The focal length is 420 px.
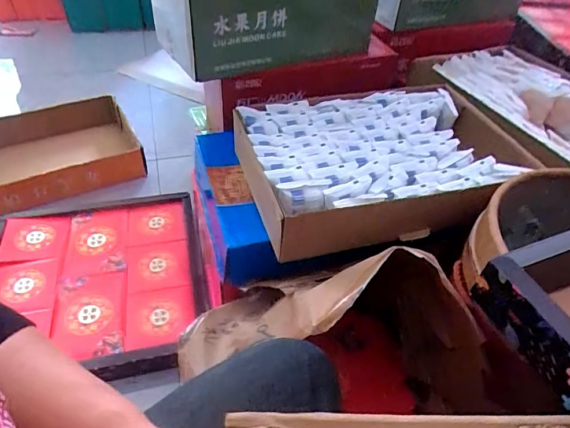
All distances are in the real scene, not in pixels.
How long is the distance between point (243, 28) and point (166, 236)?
484 millimetres

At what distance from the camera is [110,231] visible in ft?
3.101

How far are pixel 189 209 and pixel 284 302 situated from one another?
51.4 cm

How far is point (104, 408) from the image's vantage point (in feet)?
0.829

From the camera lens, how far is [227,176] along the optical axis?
0.778m

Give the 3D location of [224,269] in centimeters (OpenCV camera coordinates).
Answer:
(-9.8, 8.9, 67.5)

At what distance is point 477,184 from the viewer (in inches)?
25.37

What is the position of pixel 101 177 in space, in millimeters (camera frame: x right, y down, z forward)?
(-523, -103, 1188)

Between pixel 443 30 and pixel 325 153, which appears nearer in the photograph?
pixel 325 153

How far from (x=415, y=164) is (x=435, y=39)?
0.539 meters

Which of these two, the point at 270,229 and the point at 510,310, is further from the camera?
the point at 270,229

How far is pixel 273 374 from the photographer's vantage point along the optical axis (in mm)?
450

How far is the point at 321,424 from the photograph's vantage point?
0.326 m

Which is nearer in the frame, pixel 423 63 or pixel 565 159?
pixel 565 159

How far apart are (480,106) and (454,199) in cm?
30.0

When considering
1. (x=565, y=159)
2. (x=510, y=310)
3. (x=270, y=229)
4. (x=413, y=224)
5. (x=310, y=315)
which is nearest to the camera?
(x=510, y=310)

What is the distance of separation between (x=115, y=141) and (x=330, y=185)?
0.829 metres

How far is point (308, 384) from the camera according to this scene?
1.493 ft

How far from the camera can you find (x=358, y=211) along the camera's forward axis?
0.596 metres

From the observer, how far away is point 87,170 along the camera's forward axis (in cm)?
117.6

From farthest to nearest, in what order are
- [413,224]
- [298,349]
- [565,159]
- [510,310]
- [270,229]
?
[565,159] > [413,224] > [270,229] > [298,349] > [510,310]

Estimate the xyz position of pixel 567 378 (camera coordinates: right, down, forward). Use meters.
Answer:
(0.233, 0.136, 0.343)

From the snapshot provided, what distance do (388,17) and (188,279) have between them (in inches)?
28.81
